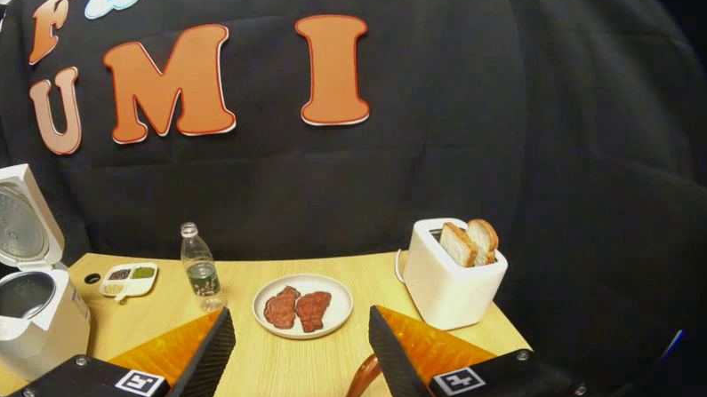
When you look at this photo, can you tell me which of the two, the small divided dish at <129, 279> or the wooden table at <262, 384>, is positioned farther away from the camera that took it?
Farther: the small divided dish
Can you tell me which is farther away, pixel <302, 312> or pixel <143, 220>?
pixel <143, 220>
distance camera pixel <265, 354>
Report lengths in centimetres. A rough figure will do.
Roughly 40 centimetres from the viewpoint.
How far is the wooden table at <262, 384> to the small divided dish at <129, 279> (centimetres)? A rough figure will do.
They're about 49 centimetres apart.
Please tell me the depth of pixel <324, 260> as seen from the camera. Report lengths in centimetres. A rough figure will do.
About 71 centimetres from the camera.
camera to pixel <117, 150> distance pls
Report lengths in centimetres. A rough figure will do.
55 centimetres, roughly.
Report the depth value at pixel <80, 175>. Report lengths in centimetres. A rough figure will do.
55 centimetres from the camera.
